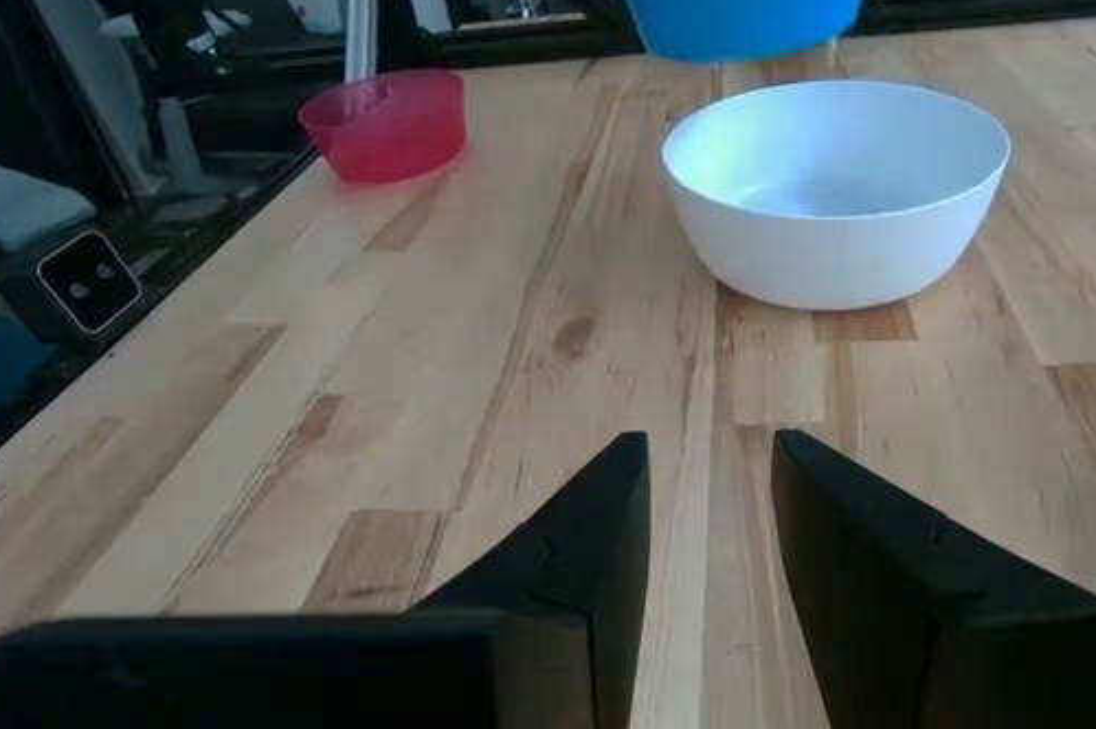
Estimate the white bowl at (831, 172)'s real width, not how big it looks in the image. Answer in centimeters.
Approximately 13 centimeters
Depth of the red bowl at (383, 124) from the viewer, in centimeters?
Approximately 48 centimeters
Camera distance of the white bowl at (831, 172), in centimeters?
Approximately 40 centimeters
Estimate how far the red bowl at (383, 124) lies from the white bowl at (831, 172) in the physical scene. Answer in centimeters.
Approximately 30 centimeters
